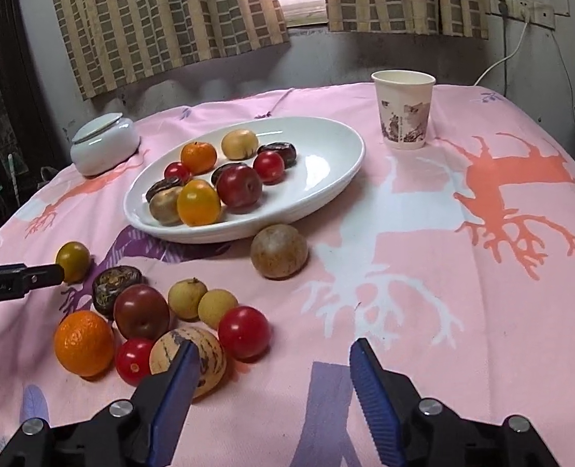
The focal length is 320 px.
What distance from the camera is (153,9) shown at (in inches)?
32.20

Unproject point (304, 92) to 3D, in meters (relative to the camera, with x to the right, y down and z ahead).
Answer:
(0.035, -0.276, 0.578)

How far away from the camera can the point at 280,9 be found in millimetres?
852

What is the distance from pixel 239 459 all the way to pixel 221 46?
3.501 feet

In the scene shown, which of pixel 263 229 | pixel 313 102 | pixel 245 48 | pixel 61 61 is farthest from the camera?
pixel 61 61

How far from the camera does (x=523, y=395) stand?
0.115 metres

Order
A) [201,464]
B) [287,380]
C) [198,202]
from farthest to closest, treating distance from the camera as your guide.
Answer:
1. [198,202]
2. [287,380]
3. [201,464]

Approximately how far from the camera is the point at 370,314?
0.182m

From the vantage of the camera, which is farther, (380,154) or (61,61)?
(61,61)

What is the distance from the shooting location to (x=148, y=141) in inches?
21.50

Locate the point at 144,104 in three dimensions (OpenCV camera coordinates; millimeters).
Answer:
(-595, -559, 1179)

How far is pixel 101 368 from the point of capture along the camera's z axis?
6.73 inches

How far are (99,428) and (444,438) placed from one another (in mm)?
85

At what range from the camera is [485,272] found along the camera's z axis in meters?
0.182

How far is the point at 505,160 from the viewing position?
273mm

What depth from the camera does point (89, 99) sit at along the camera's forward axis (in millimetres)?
1202

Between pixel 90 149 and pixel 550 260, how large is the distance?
24.73 inches

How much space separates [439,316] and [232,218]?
18.8cm

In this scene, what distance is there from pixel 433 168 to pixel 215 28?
894 mm

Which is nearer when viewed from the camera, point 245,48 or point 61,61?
point 245,48

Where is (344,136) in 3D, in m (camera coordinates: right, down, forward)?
(0.063, -0.109, 0.340)

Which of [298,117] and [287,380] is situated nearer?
[287,380]

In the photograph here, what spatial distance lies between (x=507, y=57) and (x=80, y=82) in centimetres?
161.1
